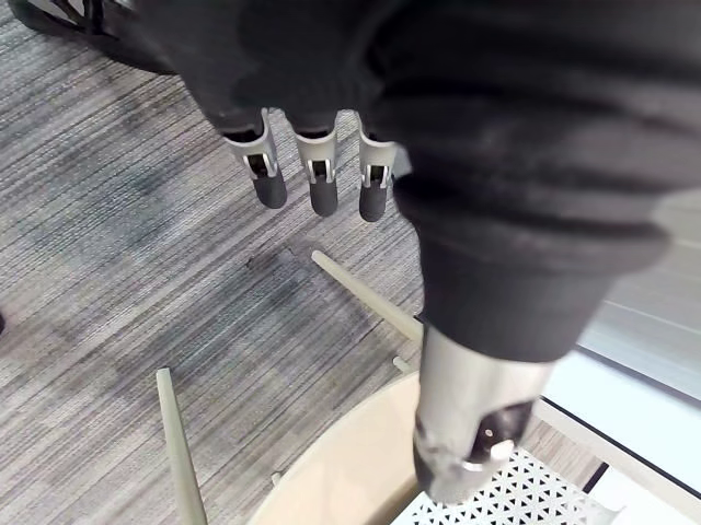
<question>Estimate the distance from the camera to point column 52, row 191. Give it in inches. Number only.</question>
<answer>17.3</answer>
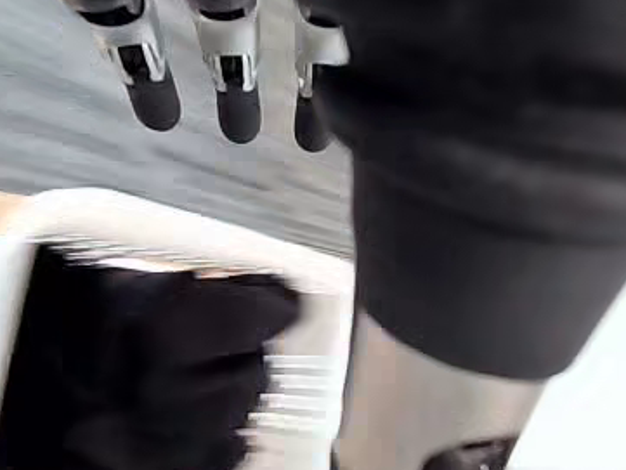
<question>Estimate the distance from the camera to point column 536, row 261. Give it in inches. Number only.</question>
<answer>2.4</answer>
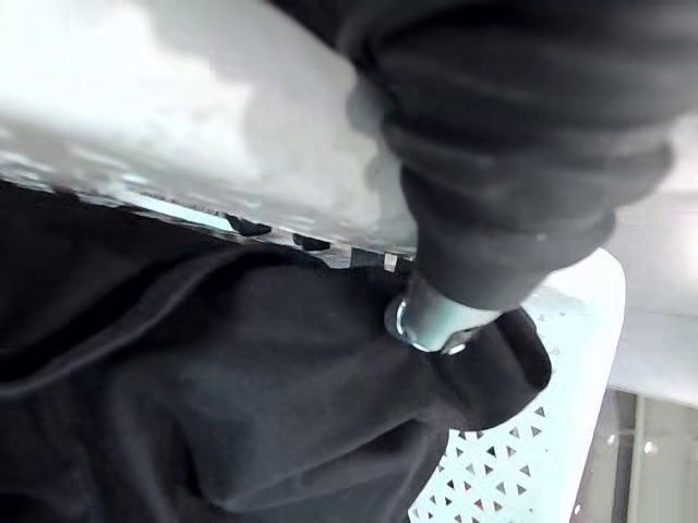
<question>Estimate the distance from the camera to point column 317, row 344. Give it in inches. Number only.</question>
<answer>4.0</answer>
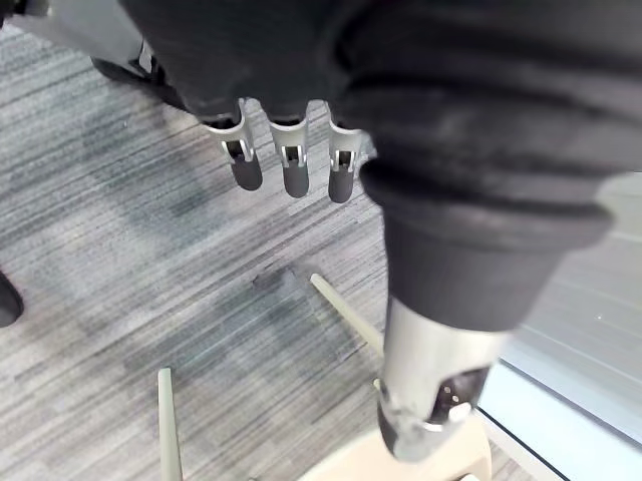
<question>Estimate the distance from the camera to point column 380, row 272. Give it in inches. Number only.</question>
<answer>28.4</answer>
